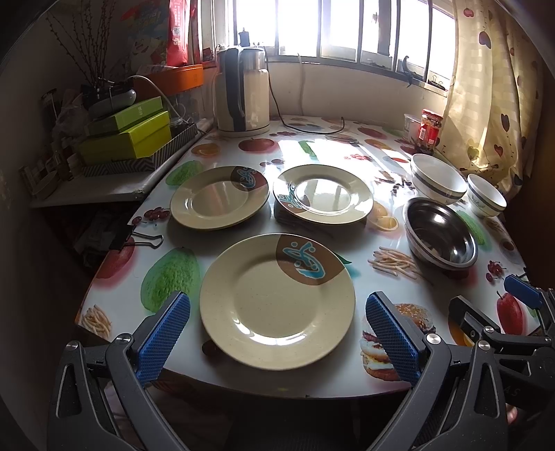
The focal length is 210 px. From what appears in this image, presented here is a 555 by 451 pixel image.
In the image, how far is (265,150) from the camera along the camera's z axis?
0.440 m

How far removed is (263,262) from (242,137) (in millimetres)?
395

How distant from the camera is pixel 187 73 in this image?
451mm

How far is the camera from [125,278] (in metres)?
0.216

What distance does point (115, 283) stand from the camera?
0.208 metres

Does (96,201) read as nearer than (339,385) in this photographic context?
No

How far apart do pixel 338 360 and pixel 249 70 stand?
56.4 cm

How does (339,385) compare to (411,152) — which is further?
(411,152)

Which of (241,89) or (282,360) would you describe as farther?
(241,89)

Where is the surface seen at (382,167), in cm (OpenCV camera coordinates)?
(22.8, -14.1, 40.2)

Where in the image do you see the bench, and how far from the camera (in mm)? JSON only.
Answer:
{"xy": [382, 277], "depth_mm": 218}

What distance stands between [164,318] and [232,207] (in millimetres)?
223

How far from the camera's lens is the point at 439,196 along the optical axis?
249 millimetres

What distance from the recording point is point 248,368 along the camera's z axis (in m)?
0.157

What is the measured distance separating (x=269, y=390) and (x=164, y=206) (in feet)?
0.985

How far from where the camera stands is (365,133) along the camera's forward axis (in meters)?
0.565

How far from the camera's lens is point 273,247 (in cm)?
24.0

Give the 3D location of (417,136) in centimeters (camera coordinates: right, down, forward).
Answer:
(43.4, -29.8, 50.0)
